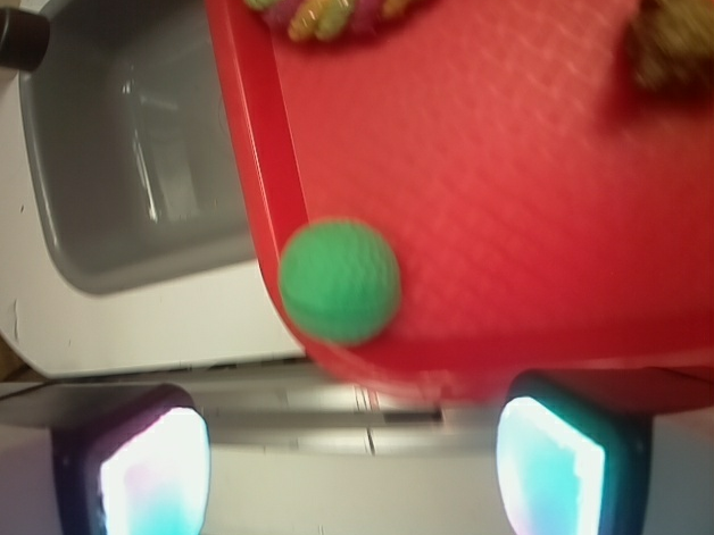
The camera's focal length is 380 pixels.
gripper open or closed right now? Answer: Open
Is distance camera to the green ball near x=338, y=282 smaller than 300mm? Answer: yes
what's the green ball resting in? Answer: A red tray
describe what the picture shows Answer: An open gripper with glowing fingertips is over the edge of a red tray holding a green ball, a multicoloured twisted object and a brownish lumpy object, with a grey bin beside the tray.
